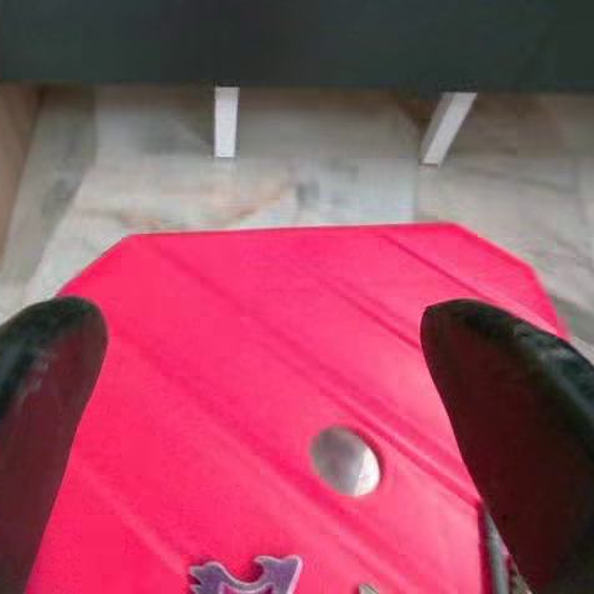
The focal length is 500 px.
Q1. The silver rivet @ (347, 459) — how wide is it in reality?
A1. approx. 3.1 centimeters

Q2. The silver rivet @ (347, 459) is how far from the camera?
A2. approx. 21.3 centimeters

